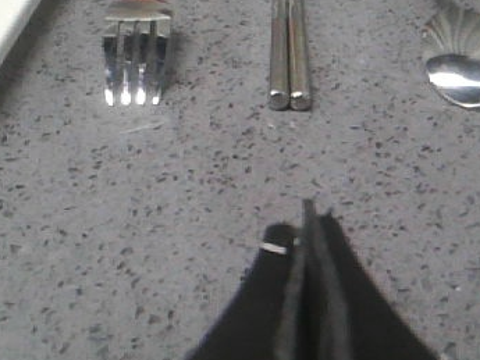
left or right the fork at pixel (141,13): left
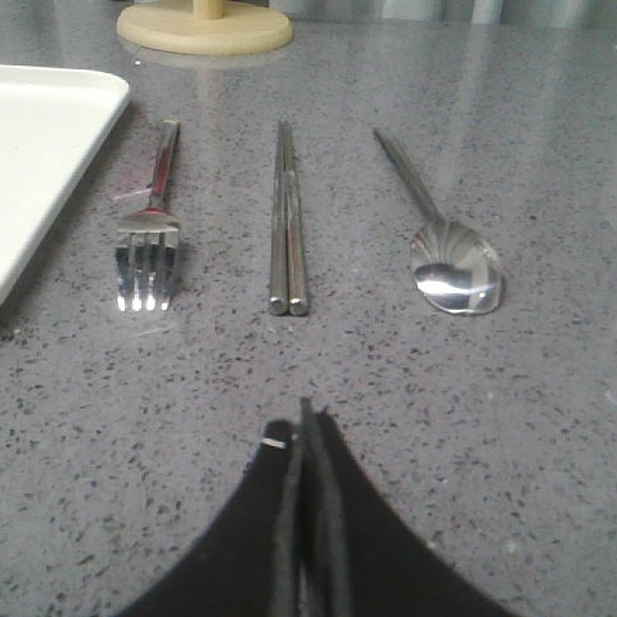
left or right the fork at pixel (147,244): left
